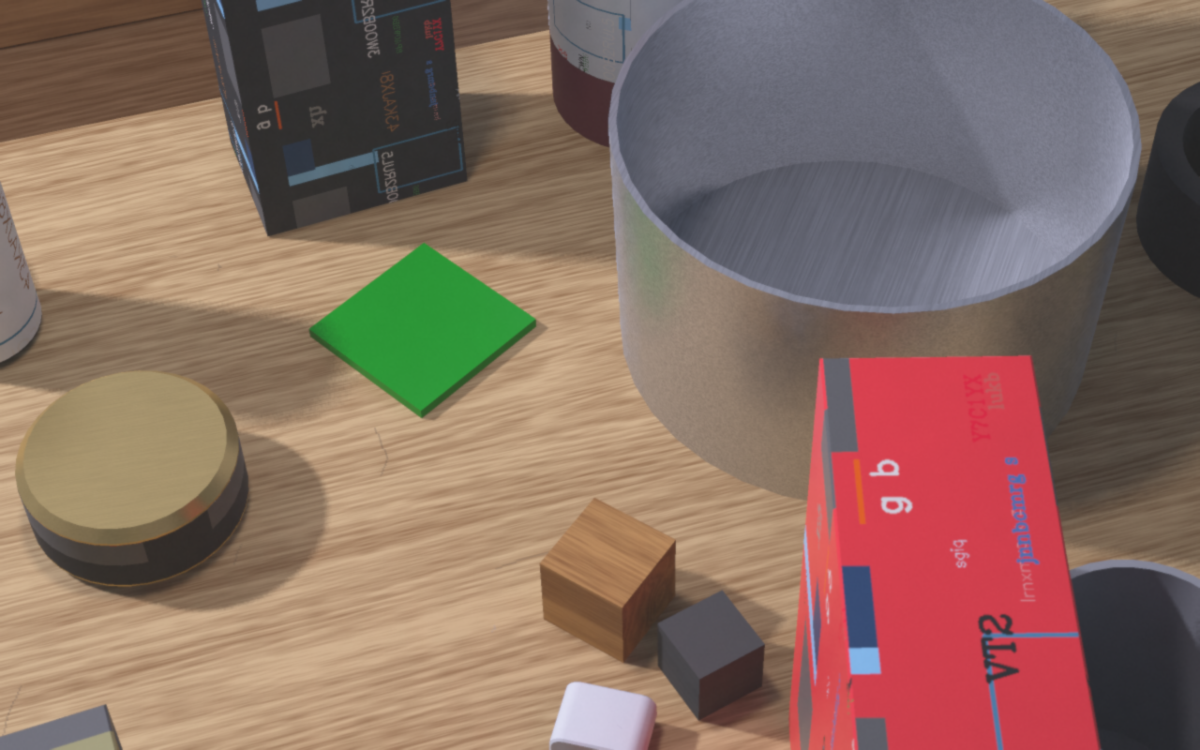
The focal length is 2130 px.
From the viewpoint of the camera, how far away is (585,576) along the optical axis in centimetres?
76.8

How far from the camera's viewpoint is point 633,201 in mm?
783

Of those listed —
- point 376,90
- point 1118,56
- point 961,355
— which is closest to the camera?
point 961,355

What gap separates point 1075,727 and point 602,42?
0.465m

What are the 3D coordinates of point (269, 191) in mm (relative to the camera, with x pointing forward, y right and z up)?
(914, -142, 79)

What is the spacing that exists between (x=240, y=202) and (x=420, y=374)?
0.452 ft

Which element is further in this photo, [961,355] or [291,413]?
[291,413]

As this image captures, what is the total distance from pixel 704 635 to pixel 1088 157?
0.848 feet

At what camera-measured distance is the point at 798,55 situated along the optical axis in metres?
0.905

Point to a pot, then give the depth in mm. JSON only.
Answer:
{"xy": [858, 205], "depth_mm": 933}

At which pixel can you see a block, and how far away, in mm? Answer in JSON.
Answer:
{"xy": [711, 654], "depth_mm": 754}

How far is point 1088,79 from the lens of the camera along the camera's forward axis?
0.840 m

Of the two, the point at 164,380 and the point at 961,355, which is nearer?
the point at 961,355

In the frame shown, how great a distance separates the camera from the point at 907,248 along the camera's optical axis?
0.915m

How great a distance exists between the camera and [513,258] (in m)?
0.922

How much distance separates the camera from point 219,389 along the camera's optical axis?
877 mm

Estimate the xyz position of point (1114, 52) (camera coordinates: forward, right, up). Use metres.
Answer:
(1.002, 0.242, 0.152)

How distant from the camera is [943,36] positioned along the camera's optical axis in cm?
88.9

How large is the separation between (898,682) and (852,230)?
0.405m
